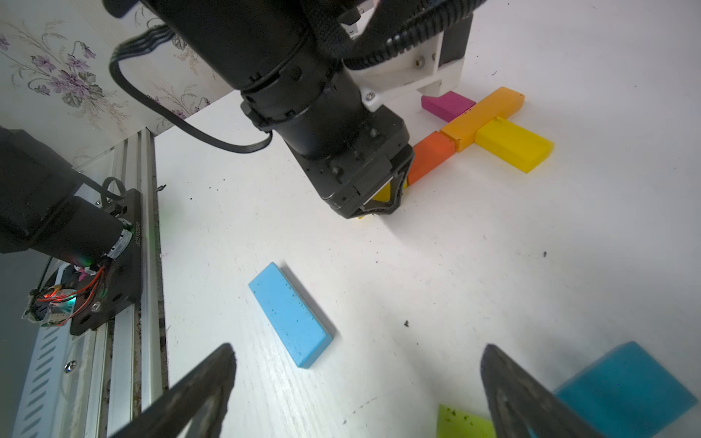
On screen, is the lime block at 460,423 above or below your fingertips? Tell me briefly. The lime block at 460,423 appears below the fingertips in the picture.
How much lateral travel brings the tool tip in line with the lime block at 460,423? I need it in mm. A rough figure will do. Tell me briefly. That's 59 mm right.
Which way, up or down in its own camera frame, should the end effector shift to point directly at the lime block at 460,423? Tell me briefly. Head down to aim at the lime block at 460,423.
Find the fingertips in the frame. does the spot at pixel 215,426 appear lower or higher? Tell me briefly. In the frame, the spot at pixel 215,426 appears lower than the fingertips.
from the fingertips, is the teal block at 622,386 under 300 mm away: yes
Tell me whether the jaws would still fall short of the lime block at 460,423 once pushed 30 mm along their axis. no
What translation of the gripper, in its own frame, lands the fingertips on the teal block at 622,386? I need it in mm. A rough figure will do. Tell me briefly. Shift 141 mm right, 44 mm down and 17 mm forward.
